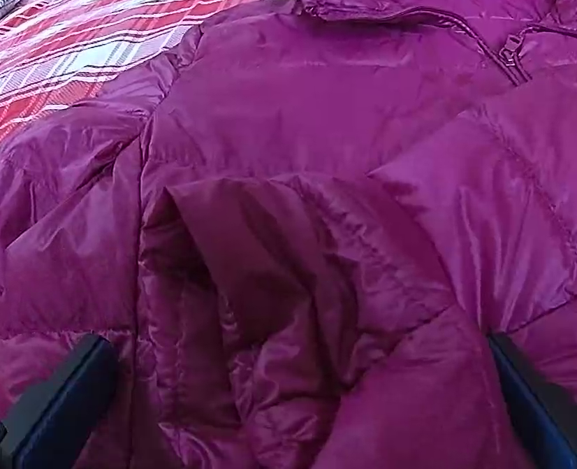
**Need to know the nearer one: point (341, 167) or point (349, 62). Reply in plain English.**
From the camera's viewpoint, the closer of point (341, 167) and point (349, 62) is point (341, 167).

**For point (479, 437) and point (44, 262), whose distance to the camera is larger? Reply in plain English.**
Between point (479, 437) and point (44, 262), the greater distance from the camera belongs to point (44, 262).

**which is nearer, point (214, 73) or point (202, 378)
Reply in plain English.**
From the camera's viewpoint, the closer of point (214, 73) and point (202, 378) is point (202, 378).

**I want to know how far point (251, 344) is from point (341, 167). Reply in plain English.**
The distance of point (251, 344) from point (341, 167) is about 6.3 centimeters.

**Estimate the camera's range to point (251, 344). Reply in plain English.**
Seen from the camera, point (251, 344) lies at a depth of 9.6 centimeters.

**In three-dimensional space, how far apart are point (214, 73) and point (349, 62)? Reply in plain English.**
The real-world distance between point (214, 73) and point (349, 62) is approximately 6.0 centimeters.

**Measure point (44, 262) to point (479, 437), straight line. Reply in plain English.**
The straight-line distance between point (44, 262) and point (479, 437) is 12.9 centimeters.

